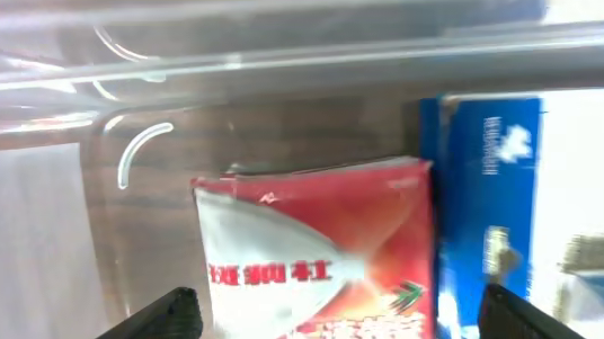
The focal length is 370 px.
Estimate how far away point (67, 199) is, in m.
0.141
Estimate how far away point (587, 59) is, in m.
0.136
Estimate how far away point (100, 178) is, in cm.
14.0
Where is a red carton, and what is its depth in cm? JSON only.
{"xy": [319, 235], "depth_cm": 10.1}
